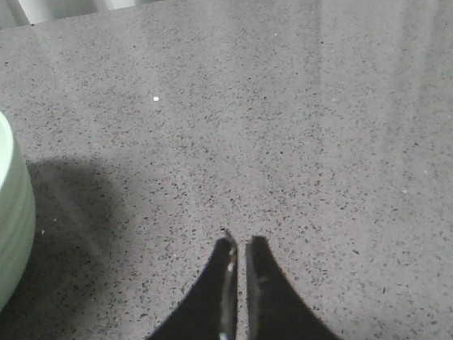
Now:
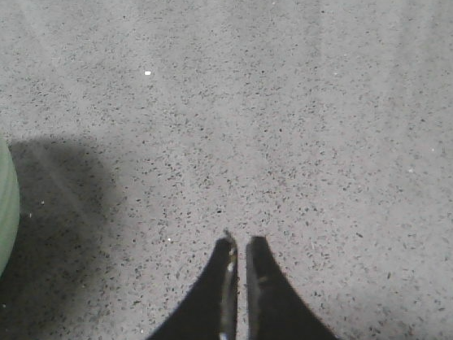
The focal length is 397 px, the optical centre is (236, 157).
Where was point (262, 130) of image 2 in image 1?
[264, 152]
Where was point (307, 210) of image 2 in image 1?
[306, 228]
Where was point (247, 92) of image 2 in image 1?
[250, 116]
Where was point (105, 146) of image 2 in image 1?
[115, 166]
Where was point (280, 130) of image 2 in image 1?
[281, 152]
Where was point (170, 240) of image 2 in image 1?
[175, 256]
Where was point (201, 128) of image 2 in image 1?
[206, 151]
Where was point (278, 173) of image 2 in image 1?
[279, 193]
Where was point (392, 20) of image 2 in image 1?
[387, 50]
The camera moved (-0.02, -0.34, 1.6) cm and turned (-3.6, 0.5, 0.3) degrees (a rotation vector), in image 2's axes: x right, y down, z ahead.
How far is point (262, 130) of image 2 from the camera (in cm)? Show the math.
In image 1: (264, 152)
Lens distortion: small
Without the rotation = (264, 152) rotated by (3.6, -0.5, -0.3) degrees = (261, 127)
Disparity in y = 127 - 130 = -3 px, too small to triangulate
Depth ≈ 31.2 cm
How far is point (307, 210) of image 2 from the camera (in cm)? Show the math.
In image 1: (306, 228)
Lens distortion: small
Without the rotation = (306, 228) rotated by (3.6, -0.5, -0.3) degrees = (302, 202)
Disparity in y = 202 - 210 = -8 px, too small to triangulate
Depth ≈ 25.7 cm
